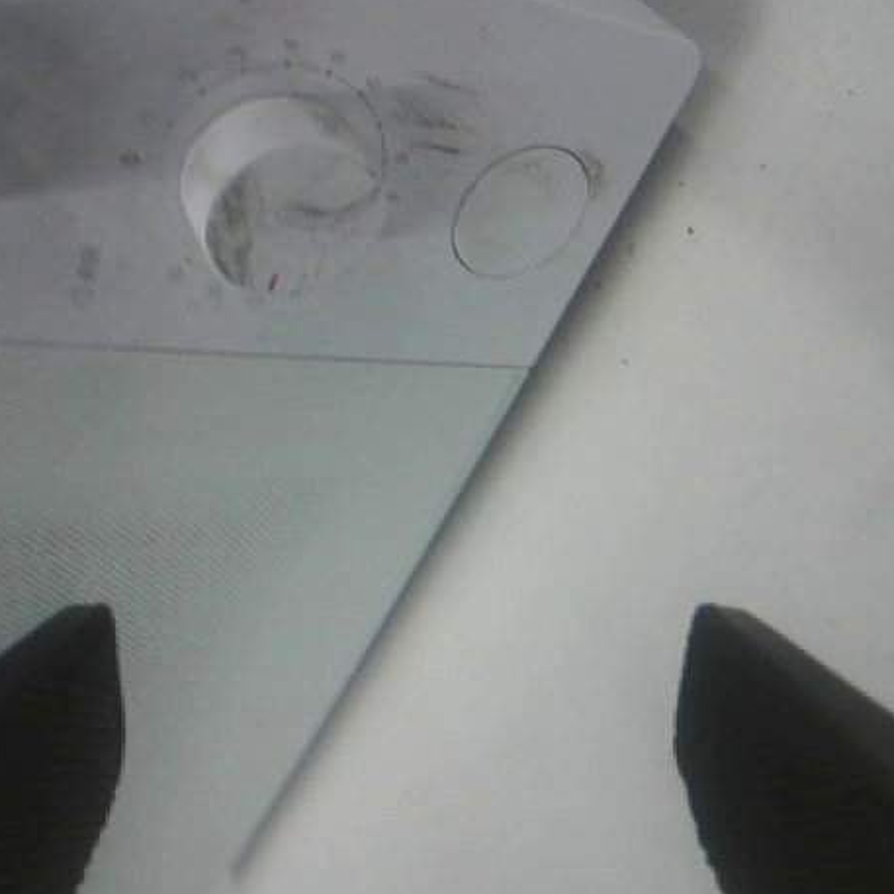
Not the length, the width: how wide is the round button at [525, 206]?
3.5 cm
